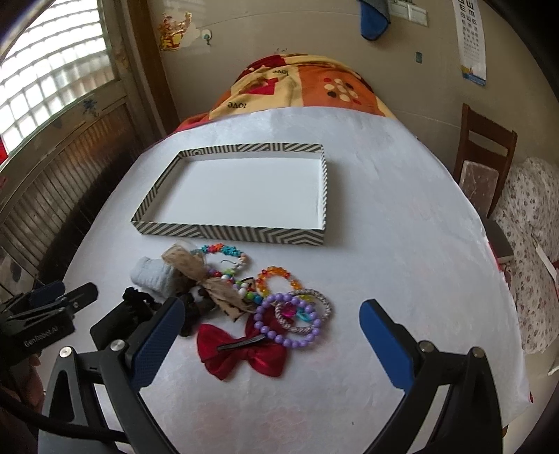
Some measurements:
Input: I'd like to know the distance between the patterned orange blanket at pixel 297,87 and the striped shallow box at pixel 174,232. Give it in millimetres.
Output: 538 mm
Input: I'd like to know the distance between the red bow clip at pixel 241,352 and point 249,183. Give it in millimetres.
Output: 296 mm
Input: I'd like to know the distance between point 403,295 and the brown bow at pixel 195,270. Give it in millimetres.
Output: 260 mm
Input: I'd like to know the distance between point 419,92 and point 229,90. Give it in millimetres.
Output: 752 mm
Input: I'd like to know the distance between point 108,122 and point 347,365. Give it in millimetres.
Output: 864 mm
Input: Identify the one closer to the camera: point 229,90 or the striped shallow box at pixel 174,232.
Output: the striped shallow box at pixel 174,232
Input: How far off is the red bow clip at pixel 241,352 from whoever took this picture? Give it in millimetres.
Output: 202 mm
